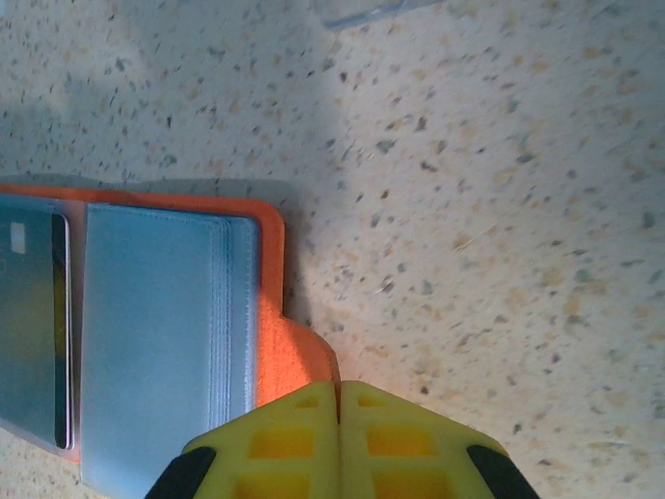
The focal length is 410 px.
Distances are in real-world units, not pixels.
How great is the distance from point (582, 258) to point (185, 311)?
0.099 m

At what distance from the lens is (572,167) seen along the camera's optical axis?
3.31 inches

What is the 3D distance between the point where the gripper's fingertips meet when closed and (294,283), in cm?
3.6

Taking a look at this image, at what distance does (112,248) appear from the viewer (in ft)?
0.405

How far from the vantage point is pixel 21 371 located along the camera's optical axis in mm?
153

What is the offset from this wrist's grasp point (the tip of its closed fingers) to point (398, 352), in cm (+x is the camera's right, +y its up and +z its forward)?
(1.5, 1.0, 1.0)

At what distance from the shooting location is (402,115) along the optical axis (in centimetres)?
9.8

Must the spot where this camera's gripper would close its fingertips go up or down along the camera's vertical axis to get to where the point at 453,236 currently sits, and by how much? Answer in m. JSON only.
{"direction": "up", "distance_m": 0.039}

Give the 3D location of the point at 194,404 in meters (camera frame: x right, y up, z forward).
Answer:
(-0.039, -0.042, 0.113)

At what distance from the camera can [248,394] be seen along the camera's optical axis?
4.30 inches

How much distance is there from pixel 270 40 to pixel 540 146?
7.5 cm

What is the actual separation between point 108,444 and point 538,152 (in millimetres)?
149

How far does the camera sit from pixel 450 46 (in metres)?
0.092

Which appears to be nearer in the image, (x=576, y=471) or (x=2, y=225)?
(x=576, y=471)

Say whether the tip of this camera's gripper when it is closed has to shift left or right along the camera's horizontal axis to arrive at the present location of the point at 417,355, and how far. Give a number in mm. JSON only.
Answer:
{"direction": "right", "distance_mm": 19}

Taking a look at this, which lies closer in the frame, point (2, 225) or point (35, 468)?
point (2, 225)

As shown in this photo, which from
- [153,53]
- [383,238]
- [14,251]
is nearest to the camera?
[383,238]

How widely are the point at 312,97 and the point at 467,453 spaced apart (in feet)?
0.291

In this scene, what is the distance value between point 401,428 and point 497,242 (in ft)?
0.151

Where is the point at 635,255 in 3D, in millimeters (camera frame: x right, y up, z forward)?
(61, 0, 81)

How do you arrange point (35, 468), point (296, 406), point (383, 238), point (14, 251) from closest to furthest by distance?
point (296, 406) → point (383, 238) → point (14, 251) → point (35, 468)

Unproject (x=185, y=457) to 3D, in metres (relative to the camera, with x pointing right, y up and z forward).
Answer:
(-0.023, -0.031, 0.061)

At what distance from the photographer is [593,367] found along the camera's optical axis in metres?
0.085

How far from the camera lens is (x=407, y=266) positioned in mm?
100

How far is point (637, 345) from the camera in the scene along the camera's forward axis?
0.082 m

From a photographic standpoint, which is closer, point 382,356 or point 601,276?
point 601,276

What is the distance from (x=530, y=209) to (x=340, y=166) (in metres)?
0.046
